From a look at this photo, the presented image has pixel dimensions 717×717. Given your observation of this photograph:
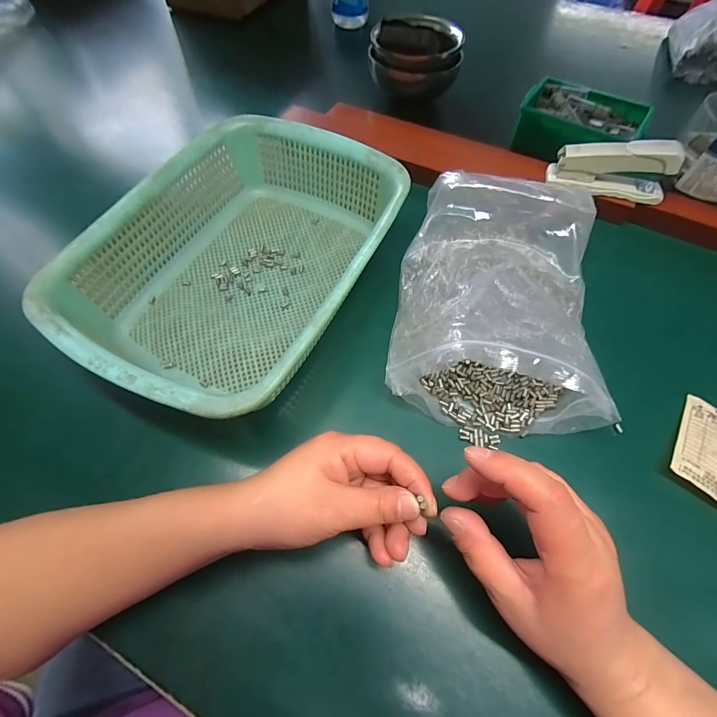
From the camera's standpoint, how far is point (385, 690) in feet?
0.718

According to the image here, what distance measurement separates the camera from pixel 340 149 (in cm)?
35.5

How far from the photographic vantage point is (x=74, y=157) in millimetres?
1451

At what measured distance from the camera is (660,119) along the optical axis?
62.8 cm

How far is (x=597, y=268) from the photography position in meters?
0.546

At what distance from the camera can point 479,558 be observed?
0.641 ft

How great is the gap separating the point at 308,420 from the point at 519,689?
22.4 cm

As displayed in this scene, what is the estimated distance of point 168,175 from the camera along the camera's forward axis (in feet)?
1.107

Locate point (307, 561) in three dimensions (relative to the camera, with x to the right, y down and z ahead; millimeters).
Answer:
(-35, 142, 252)

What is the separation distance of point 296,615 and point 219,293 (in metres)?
0.283

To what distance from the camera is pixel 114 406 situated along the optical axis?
30.0 cm

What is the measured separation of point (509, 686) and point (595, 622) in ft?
0.314

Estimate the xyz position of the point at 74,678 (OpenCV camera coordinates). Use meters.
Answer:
(-0.299, 0.337, 0.380)

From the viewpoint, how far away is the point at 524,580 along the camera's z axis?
18.9 centimetres

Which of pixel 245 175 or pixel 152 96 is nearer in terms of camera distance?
pixel 245 175

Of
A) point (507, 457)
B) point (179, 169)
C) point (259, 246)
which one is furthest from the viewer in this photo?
point (259, 246)

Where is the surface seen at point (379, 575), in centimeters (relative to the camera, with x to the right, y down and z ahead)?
(1.4, 14.9, 24.9)

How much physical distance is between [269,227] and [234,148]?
82mm

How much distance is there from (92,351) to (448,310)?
0.282 m

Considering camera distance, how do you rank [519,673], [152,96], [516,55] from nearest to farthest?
[519,673] → [516,55] → [152,96]

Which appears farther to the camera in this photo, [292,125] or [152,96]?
[152,96]

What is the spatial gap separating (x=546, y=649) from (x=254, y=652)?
171 mm

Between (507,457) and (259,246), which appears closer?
(507,457)
